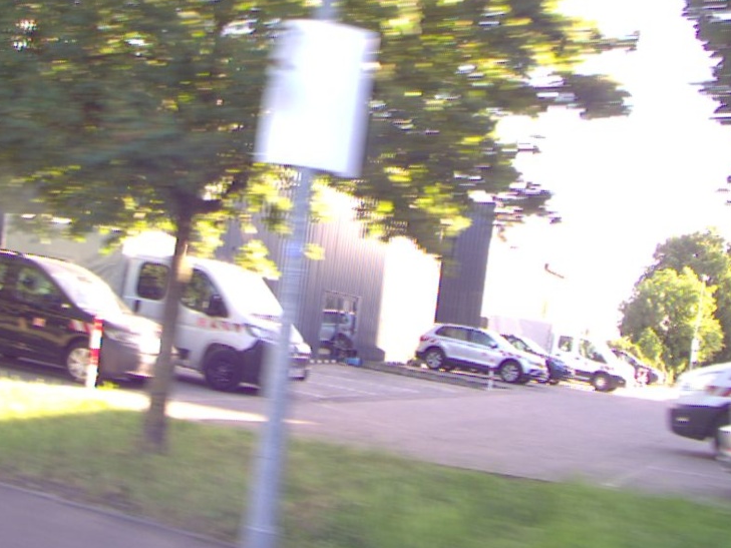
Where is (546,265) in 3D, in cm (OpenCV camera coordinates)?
(937, -32, 5348)

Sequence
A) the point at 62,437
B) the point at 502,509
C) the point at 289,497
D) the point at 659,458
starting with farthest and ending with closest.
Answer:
the point at 659,458, the point at 62,437, the point at 502,509, the point at 289,497

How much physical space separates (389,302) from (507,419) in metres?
16.8

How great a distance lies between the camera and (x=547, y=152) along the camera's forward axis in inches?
346

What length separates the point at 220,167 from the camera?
637cm

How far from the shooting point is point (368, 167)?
700 cm

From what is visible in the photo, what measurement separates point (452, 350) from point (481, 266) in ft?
36.2

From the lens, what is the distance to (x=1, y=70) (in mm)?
6260

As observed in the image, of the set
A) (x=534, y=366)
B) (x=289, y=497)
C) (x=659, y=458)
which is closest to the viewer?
(x=289, y=497)

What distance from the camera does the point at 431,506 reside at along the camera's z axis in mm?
7311

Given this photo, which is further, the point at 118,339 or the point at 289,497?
the point at 118,339

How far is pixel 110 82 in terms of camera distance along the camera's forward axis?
255 inches

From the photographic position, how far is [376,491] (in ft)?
24.6

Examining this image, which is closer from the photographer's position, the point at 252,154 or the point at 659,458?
the point at 252,154

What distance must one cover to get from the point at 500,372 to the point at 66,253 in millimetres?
18957

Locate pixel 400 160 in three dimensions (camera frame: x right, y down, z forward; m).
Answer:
(0.23, -0.79, 7.40)

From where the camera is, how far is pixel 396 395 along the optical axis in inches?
848

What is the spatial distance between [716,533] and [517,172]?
323cm

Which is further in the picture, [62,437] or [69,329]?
[69,329]

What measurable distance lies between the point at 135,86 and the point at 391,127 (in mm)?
1727

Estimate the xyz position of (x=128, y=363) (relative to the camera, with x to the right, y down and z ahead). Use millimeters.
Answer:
(-3536, 1273, 14378)

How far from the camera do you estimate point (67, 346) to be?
14.5 meters

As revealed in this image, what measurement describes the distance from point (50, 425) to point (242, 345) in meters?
7.86
